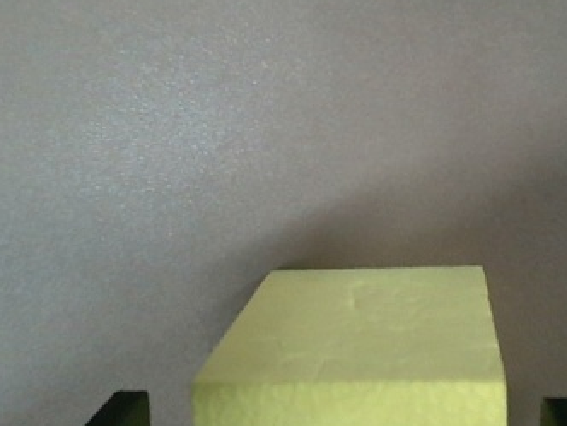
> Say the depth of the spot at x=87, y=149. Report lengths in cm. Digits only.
19.5
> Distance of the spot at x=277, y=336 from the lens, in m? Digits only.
0.150
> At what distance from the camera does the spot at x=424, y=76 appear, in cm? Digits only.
17.0
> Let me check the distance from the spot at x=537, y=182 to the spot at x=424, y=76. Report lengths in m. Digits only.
0.042
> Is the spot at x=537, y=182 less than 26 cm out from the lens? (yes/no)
yes
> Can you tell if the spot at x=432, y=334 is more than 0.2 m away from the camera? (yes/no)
no
